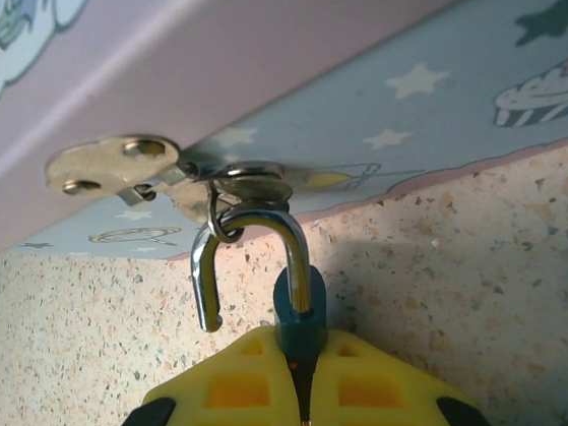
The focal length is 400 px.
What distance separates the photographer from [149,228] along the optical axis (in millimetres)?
93

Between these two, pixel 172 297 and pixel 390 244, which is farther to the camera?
pixel 172 297

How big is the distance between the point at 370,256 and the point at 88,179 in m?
0.07

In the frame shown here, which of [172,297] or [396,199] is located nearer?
[396,199]

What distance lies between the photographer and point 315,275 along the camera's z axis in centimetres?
8.7

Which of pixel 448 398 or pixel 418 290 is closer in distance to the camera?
pixel 448 398

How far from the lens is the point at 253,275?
0.12 m

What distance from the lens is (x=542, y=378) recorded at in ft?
0.23

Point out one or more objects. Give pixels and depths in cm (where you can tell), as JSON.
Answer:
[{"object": "small metal ring", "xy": [222, 225]}, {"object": "speckled beige table", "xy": [501, 264], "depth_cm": 7.8}]

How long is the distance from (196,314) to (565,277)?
0.353 feet

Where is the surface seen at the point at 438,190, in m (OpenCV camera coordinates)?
(0.035, -0.005, 0.089)

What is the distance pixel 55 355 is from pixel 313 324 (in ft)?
0.59

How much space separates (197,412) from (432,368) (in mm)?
51

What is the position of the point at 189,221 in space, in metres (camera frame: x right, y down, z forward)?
(-0.021, 0.002, 0.090)

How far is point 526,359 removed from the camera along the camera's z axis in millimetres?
73

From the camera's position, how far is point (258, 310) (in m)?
0.12

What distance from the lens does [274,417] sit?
0.06 meters

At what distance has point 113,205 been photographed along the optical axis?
7.5 centimetres
